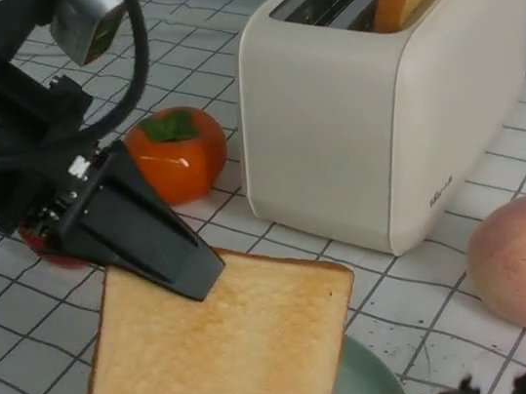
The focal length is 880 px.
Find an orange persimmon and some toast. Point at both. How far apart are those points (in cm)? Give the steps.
Orange persimmon: at (179, 148), depth ≈ 67.0 cm
Toast: at (213, 377), depth ≈ 41.6 cm
Offset in the image plane ≈ 13.5 cm
Depth offset = 67.0 − 41.6 = 25.4 cm
Total distance = √(offset in the image plane² + depth offset²) = √(13.5² + 25.4²) = 28.8 cm
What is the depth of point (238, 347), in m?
0.414
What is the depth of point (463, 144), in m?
0.591
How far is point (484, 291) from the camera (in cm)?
52.7
